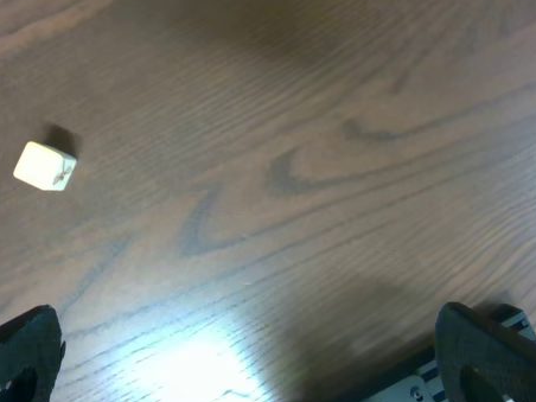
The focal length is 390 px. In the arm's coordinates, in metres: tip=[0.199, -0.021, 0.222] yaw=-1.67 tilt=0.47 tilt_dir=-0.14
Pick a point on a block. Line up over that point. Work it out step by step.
Block: at (44, 170)
Spot straight below the gripper: (237, 244)
Offset right in the picture ≈ -0.151 m
Offset up in the picture ≈ 0.059 m
Picture right, in the arm's axes = (cos(yaw), sin(yaw)) = (cos(-1.67), sin(-1.67)) = (-0.099, -0.995)
Picture up, in the arm's axes = (-sin(yaw), cos(yaw)) = (0.995, -0.099)
Move = offset right × picture right + offset up × picture up = -0.151 × (-0.099, -0.995) + 0.059 × (0.995, -0.099) = (0.074, 0.144) m
Target = tip + move = (0.199, -0.021) + (0.074, 0.144) = (0.273, 0.123) m
Distance to move = √(0.074² + 0.144²) = 0.162 m
Lined up to begin with (within 0.02 m)? 0.162 ≥ 0.02, so no
